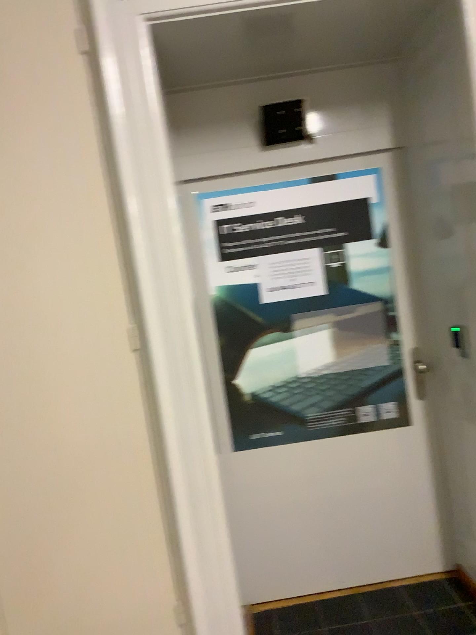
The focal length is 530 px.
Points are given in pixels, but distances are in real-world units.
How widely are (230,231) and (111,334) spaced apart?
2.77 feet

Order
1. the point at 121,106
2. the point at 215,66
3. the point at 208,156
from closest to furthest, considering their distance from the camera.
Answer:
the point at 121,106 < the point at 215,66 < the point at 208,156

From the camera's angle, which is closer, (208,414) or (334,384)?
(208,414)

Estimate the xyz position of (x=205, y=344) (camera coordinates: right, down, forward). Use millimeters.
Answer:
(-102, 112, 1721)

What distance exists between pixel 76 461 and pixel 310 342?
112 centimetres

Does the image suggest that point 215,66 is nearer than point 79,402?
No

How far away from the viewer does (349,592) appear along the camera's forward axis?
7.86 ft

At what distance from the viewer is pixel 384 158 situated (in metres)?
2.32

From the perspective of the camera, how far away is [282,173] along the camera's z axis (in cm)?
232

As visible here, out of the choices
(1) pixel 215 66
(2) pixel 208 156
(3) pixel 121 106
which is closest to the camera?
(3) pixel 121 106

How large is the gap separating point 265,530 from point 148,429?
1013mm

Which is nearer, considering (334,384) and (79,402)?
(79,402)

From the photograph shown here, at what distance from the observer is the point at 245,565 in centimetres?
243

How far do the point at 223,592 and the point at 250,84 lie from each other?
1.96 metres

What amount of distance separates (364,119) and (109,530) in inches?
76.0

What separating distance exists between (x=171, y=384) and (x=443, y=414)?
53.4 inches

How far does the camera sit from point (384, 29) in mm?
1947

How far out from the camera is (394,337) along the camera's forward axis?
2385mm

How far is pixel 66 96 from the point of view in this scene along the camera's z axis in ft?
5.49

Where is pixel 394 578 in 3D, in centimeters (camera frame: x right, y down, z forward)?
(74, 125, 247)

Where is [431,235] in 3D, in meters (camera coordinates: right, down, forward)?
(0.84, -0.32, 2.27)

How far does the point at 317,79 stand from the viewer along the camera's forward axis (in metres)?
2.25

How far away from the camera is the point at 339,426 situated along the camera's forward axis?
2.41m
